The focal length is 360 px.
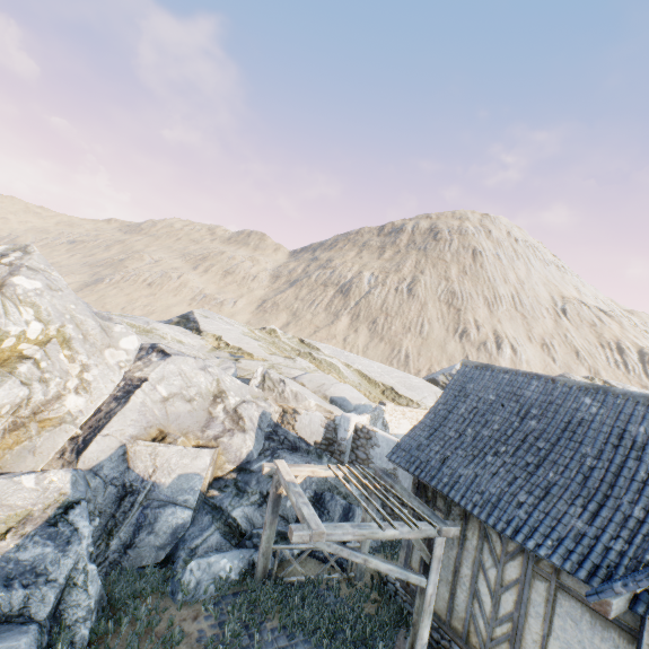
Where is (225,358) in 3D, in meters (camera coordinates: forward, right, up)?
(21.54, -5.86, -2.04)

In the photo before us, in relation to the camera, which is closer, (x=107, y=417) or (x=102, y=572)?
(x=102, y=572)

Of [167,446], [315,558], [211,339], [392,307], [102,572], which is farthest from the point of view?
[392,307]

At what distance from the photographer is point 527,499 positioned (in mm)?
7066

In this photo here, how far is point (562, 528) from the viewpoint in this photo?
20.9 feet

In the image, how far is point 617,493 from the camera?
251 inches

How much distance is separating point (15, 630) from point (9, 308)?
7.85m

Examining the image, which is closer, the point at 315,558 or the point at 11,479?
the point at 11,479

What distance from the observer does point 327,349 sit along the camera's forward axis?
27.8 metres

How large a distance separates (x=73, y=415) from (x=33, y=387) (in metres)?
1.27

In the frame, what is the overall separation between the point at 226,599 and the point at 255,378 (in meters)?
9.65

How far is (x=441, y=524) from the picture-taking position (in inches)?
288

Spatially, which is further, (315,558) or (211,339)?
(211,339)

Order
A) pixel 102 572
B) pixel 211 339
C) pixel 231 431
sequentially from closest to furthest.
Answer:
pixel 102 572 → pixel 231 431 → pixel 211 339

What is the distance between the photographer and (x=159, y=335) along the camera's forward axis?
20938mm

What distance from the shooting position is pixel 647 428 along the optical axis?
270 inches

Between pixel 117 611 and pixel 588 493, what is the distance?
9.74 meters

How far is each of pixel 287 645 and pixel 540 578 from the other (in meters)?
5.22

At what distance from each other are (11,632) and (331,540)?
211 inches

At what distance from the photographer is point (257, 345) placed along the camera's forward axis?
79.9 ft

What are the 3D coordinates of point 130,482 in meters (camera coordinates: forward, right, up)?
(10.42, -5.51, -4.51)

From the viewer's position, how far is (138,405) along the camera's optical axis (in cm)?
1175

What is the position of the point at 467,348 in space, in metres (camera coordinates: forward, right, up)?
(59.24, 23.81, -4.04)
